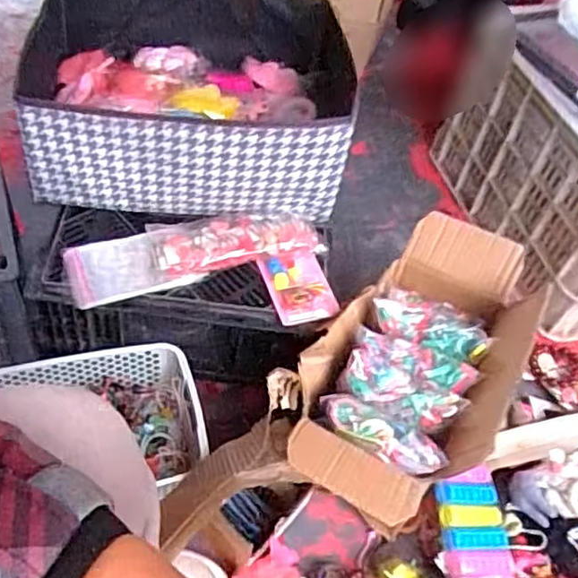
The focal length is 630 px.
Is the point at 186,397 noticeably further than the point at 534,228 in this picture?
No

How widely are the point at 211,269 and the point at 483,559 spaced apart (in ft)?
1.55

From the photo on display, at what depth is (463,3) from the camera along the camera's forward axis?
1454 mm

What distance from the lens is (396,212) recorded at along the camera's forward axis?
123.0 cm

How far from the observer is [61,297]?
2.538 ft

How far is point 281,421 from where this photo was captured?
751 millimetres

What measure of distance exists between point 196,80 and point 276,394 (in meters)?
0.52

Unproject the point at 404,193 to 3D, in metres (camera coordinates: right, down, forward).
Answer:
(0.220, -0.186, 1.252)

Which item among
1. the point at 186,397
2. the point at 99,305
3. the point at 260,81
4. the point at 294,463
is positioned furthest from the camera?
the point at 260,81

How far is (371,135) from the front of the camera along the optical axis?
1366 millimetres

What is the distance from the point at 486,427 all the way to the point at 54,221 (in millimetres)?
621

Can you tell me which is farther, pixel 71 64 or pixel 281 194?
pixel 71 64

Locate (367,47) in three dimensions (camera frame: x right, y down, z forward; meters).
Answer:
(0.176, -0.548, 1.457)

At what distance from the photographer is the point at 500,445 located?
919mm

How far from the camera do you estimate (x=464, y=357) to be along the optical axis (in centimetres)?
76.0

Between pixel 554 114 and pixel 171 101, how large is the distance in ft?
1.82

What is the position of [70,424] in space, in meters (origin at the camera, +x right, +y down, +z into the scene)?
(-0.127, 0.079, 0.358)

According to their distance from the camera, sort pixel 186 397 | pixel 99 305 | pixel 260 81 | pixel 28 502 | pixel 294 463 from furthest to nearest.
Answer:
pixel 260 81 → pixel 186 397 → pixel 99 305 → pixel 294 463 → pixel 28 502

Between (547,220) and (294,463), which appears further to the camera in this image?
(547,220)

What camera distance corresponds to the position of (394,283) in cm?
89.0

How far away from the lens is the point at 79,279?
77.7cm

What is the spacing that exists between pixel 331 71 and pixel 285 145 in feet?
0.83

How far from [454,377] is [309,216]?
29.0 cm
